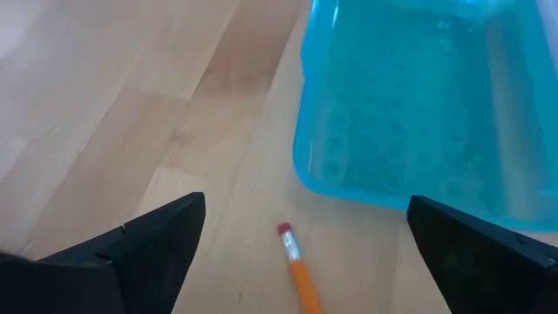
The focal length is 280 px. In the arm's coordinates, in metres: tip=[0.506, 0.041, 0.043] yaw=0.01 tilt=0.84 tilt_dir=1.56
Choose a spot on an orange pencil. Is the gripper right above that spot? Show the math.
Orange pencil: pixel (299, 271)
Spot straight below the gripper: (299, 235)
Gap right in the image ≈ 0.000 m
Gap up in the image ≈ -0.018 m
Image right, in the arm's axes = (cos(yaw), sin(yaw)) = (cos(0.01), sin(0.01)) = (1.000, 0.010)
Image up, in the arm's axes = (-sin(yaw), cos(yaw)) = (-0.010, 1.000)
Move = gap right * image right + gap up * image up = 0.000 * (1.000, 0.010) + (-0.018) * (-0.010, 1.000) = (0.000, -0.018) m
New position = tip + move = (0.506, 0.041) + (0.000, -0.018) = (0.506, 0.023) m
Length of the move = sqrt(0.000^2 + (-0.018)^2) = 0.018 m
Lined up (within 0.02 m)? 0.018 < 0.02, so yes
